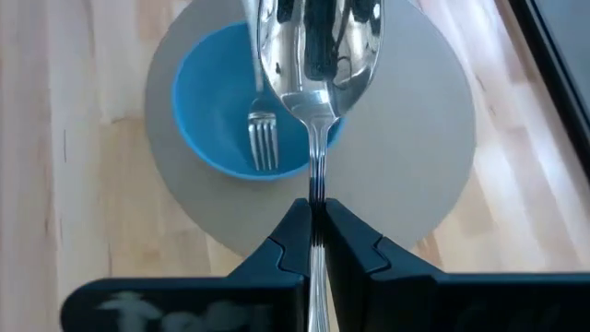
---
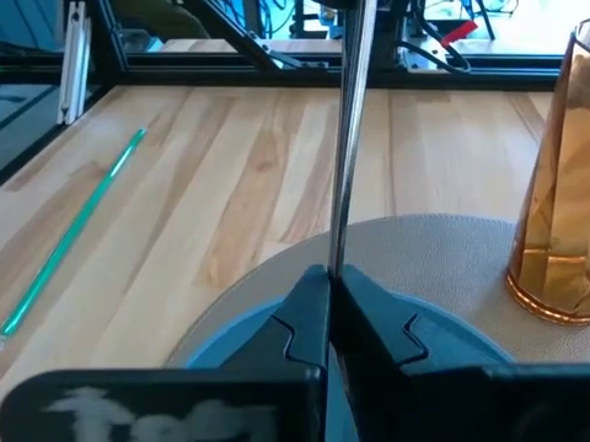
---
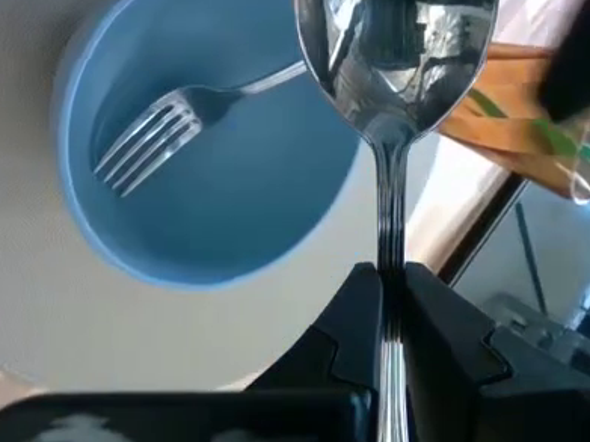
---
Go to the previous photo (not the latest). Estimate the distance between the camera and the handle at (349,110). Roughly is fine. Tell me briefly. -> 91 millimetres from the camera.
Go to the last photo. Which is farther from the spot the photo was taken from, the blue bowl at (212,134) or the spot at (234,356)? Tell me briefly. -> My answer is the spot at (234,356).
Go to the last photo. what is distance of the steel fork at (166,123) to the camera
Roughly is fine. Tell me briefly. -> Close to 248 millimetres.
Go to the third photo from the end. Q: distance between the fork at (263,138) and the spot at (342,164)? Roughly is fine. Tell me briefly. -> About 91 millimetres.
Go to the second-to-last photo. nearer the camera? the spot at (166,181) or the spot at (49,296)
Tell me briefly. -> The spot at (49,296) is closest.
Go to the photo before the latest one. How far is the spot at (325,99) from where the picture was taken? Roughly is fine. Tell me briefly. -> Roughly 496 millimetres.
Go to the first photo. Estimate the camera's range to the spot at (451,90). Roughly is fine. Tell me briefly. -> 368 millimetres or so.
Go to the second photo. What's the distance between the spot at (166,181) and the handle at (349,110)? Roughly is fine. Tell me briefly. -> Somewhere around 321 millimetres.
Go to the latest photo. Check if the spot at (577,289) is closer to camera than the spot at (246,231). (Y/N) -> N
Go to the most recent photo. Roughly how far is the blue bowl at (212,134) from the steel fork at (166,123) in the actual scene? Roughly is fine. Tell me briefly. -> approx 31 millimetres
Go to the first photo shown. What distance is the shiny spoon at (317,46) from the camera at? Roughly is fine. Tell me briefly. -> 90 millimetres or so.
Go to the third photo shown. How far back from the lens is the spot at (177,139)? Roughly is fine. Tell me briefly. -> 257 millimetres from the camera.
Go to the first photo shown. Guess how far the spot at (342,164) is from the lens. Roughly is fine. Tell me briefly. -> I'd estimate 328 millimetres.
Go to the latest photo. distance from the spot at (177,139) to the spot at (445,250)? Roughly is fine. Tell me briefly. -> Straight line: 368 millimetres.
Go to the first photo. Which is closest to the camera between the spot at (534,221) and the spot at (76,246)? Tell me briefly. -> The spot at (76,246) is nearer the lens.
